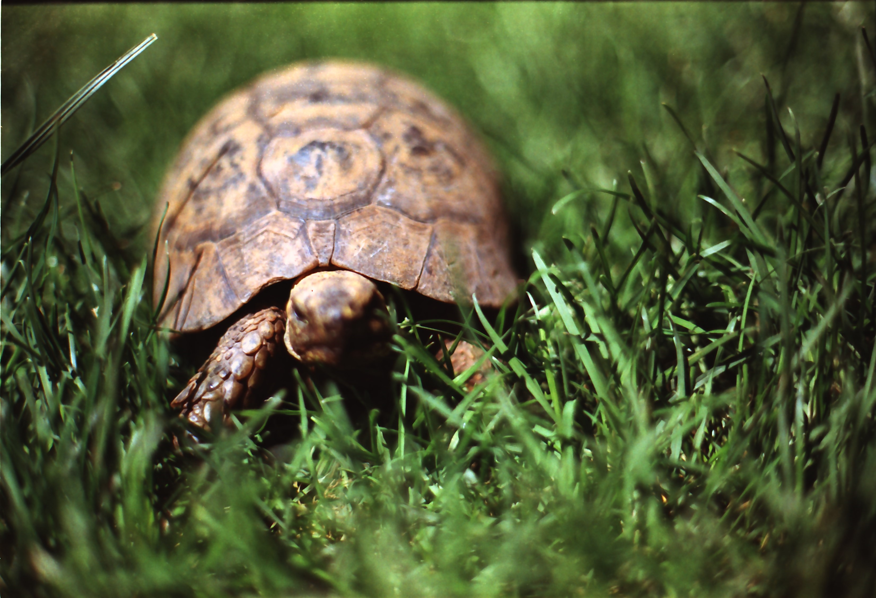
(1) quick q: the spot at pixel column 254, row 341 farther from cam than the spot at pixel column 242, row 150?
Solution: No
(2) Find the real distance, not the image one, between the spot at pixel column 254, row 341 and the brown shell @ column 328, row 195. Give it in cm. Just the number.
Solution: 5.7
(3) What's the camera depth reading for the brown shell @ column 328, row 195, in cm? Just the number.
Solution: 22.8
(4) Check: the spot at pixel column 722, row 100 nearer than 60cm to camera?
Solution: Yes
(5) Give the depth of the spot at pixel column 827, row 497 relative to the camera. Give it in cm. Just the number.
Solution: 16.1
